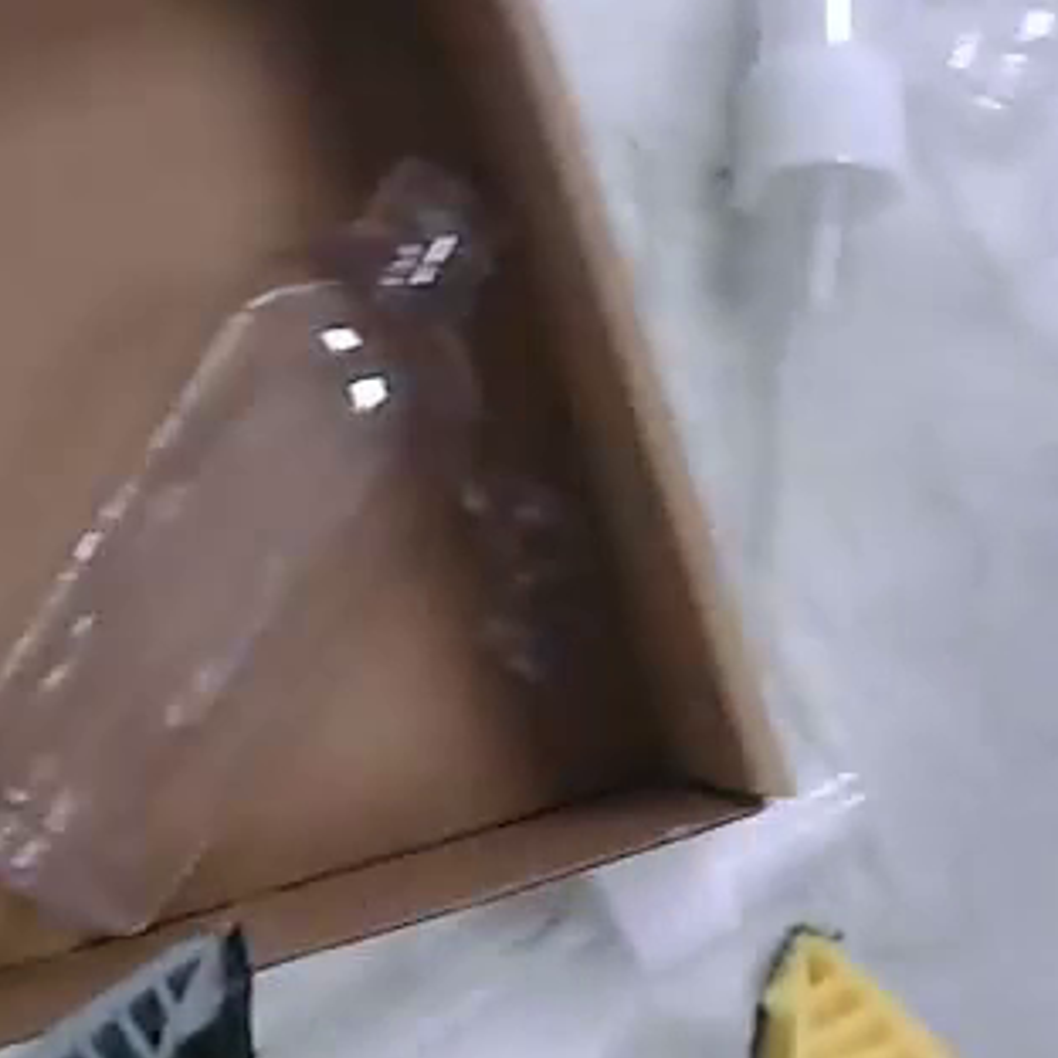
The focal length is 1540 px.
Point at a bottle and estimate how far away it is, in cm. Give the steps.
Position in the image: (86, 764)
Endpoints: (8, 885), (473, 213)
Apparent size = sqrt((473 - 8)**2 + (885 - 213)**2) = 817 px
True size ~ 12.0 cm
Distance = focal length * true size / apparent size = 1540 * 12.0 / 817 = 22.6 cm
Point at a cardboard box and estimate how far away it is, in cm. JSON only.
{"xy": [59, 144], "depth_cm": 22.2}
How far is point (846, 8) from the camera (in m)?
0.213
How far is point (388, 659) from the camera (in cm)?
22.6
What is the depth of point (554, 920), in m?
0.233
